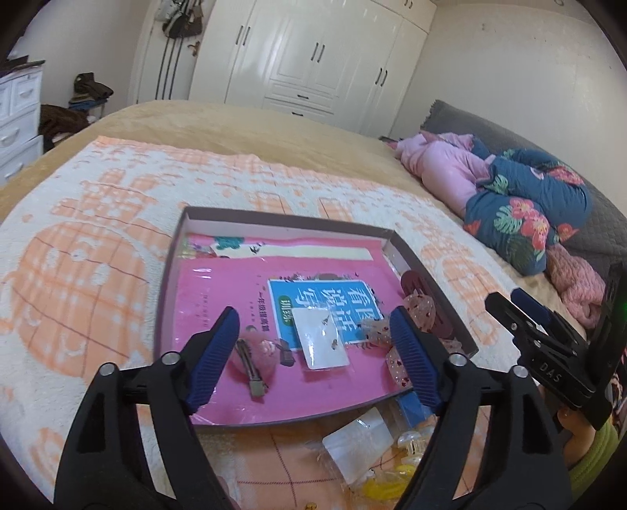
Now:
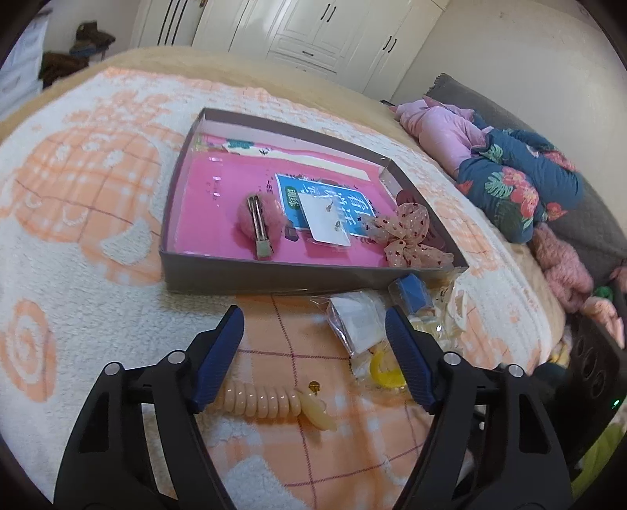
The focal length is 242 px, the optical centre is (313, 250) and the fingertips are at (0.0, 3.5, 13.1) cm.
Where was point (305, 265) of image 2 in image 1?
[299, 420]
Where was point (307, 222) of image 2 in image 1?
[302, 345]
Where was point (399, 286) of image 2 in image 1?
[398, 404]
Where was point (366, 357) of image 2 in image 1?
[362, 476]
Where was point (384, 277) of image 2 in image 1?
[383, 400]
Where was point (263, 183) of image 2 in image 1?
[255, 297]
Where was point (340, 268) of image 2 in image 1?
[336, 413]
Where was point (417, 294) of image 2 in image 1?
[416, 411]
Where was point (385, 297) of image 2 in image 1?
[385, 413]
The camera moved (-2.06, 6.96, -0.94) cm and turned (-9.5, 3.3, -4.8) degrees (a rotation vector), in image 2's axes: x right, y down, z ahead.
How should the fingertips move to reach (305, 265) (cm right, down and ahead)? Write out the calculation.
In image 1: (299, 420)
Lens distortion: too large to triangulate
Depth by eye ≈ 13.9 cm
Right of the camera = (x - centre x) × depth / focal length = (305 - 313) × 13.9 / 242 = -0.5 cm
Down from the camera = (y - centre y) × depth / focal length = (265 - 250) × 13.9 / 242 = 0.9 cm
Offset = (right, down, depth) - fingertips = (-0.5, 0.9, 13.9) - (0.0, 3.5, 13.1) = (-0.5, -2.6, 0.8) cm
Would the fingertips close on that exact spot? no
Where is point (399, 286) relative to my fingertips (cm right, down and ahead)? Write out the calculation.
In image 1: (398, 404)
Lens distortion: too large to triangulate
Depth by eye ≈ 18.5 cm
Right of the camera ≈ 6.9 cm
Down from the camera ≈ 2.9 cm
Offset = (right, down, depth) - fingertips = (6.9, 2.9, 18.5) - (0.0, 3.5, 13.1) = (6.9, -0.6, 5.4) cm
Would the fingertips close on that exact spot? no
